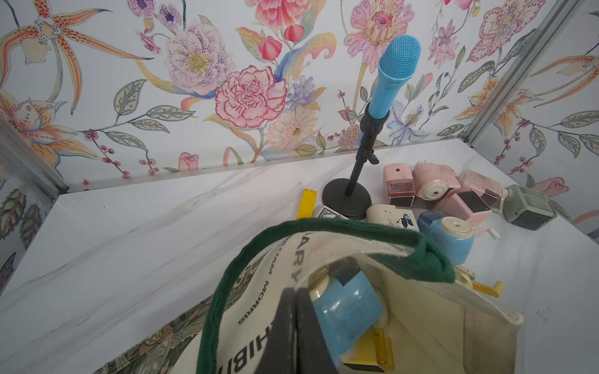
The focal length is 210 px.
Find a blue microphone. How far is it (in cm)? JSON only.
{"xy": [398, 63], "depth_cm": 26.3}
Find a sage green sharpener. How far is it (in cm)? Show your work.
Location: (529, 212)
Edge pixels: (523, 227), (535, 190)
Apparent span = √((535 − 523)² + (227 − 190)²) = 39 px
True span ≈ 8.3 cm
Distance from the camera = focal length × true span / apparent span = 210 × 8.3 / 39 = 44.7 cm
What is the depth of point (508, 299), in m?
0.360
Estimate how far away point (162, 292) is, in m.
0.328
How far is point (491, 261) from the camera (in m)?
0.404
